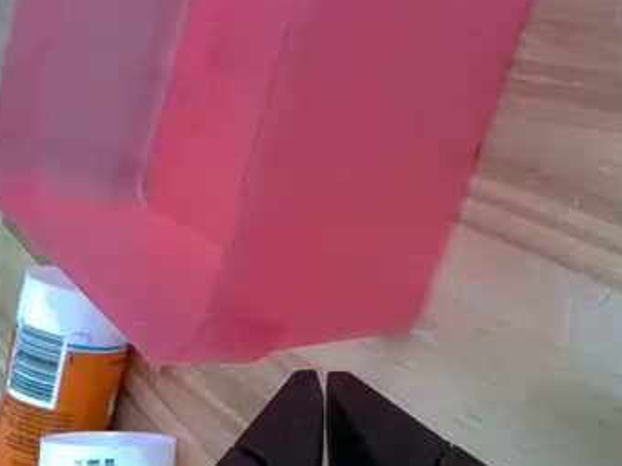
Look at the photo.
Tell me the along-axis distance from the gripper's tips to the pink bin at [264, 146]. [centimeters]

1.5 cm

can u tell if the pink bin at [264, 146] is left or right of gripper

Left

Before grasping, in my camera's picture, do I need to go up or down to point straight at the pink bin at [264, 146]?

Up

